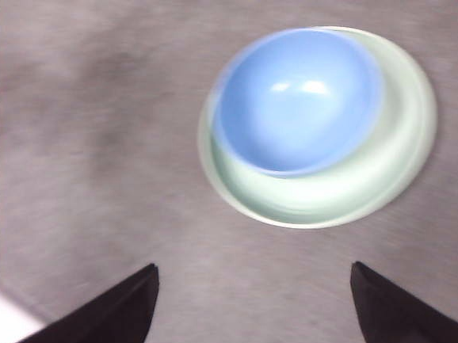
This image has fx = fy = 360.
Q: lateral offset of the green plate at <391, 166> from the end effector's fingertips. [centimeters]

right 11.7cm

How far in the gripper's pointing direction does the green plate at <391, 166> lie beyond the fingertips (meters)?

0.191m

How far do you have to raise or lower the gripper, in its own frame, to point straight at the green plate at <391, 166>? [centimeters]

down 2.2cm

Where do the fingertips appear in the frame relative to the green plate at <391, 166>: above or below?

below

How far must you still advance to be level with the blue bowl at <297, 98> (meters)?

0.266m

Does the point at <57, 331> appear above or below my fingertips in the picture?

below

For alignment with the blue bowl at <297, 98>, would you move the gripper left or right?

right

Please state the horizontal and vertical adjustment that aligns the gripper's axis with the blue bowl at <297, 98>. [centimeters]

right 4.3cm and up 2.7cm

